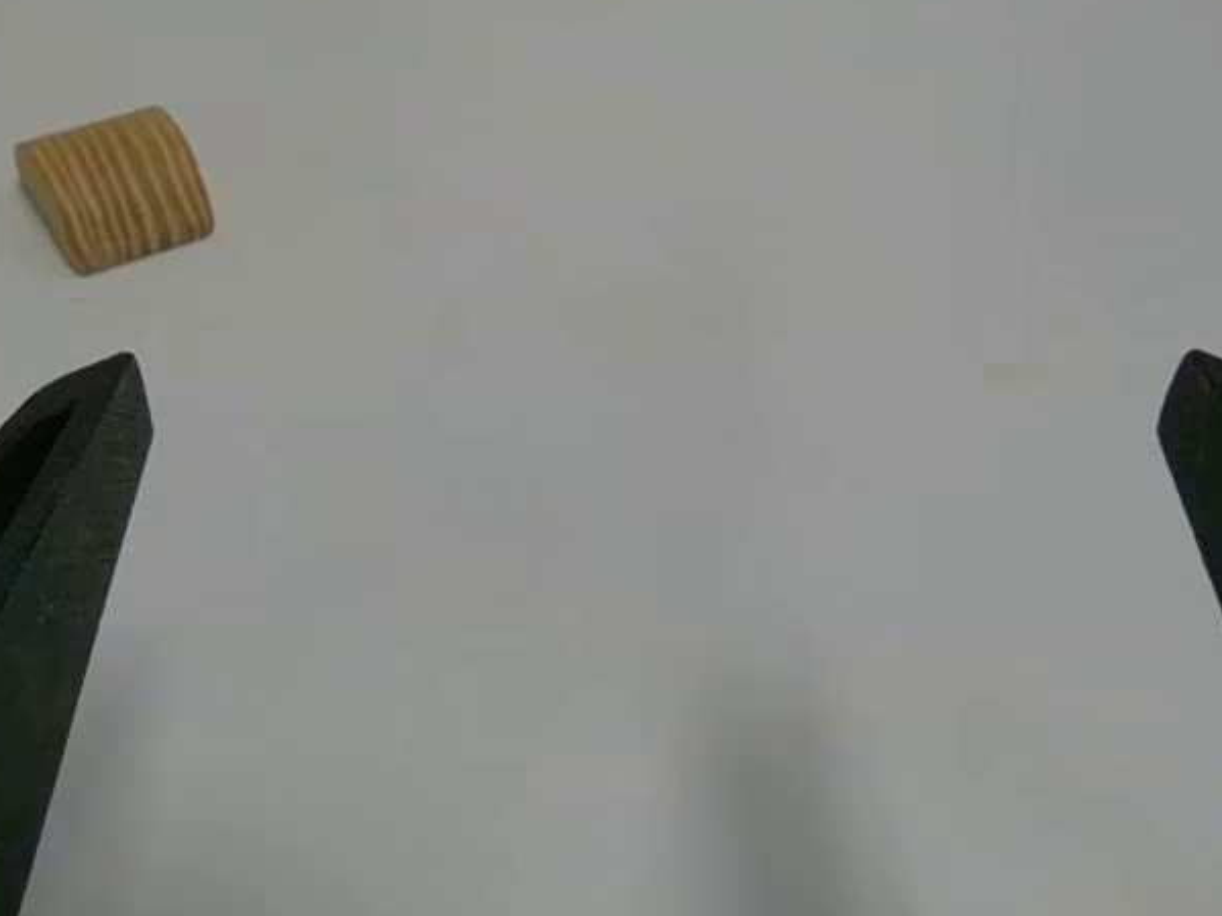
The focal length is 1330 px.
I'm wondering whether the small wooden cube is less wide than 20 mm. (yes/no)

no

